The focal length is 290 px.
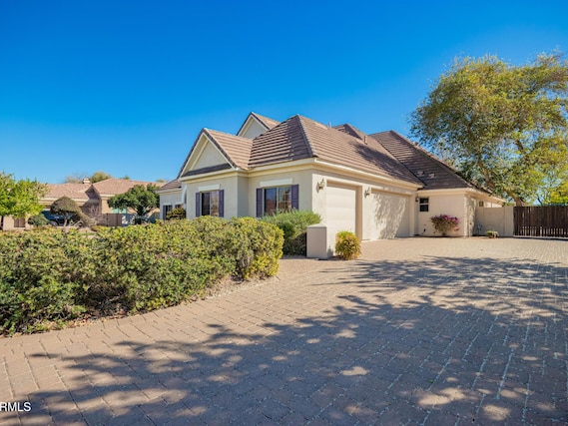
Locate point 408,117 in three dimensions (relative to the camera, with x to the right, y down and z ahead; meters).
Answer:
(9.43, -7.26, 22.45)

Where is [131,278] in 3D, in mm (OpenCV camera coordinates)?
(-2441, 1051, 4661)

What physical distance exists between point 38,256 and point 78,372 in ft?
6.53

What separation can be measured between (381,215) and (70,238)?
1520 centimetres

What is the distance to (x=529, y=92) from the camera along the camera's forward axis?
62.4 ft

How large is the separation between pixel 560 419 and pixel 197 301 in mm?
4925

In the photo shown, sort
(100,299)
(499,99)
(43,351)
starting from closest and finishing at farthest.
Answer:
(43,351)
(100,299)
(499,99)

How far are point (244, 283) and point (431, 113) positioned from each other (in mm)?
19607

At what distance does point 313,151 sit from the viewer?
12615 mm

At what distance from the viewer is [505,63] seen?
1923 cm

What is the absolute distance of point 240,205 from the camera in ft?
47.3

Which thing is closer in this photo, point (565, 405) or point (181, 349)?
point (565, 405)

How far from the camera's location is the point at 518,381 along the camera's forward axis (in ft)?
9.49

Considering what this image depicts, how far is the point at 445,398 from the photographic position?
2.62m

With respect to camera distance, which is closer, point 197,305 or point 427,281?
point 197,305

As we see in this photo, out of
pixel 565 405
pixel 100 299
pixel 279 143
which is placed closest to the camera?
pixel 565 405

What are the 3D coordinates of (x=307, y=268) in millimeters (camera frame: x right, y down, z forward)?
(684, 1611, 8504)

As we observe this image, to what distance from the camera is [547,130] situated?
18989 mm

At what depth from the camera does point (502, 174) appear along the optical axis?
20.8 m

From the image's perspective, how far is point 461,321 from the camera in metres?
4.48

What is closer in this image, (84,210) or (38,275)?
(38,275)

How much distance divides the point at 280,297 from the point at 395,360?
279 cm

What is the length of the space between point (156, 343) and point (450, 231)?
19.6 metres
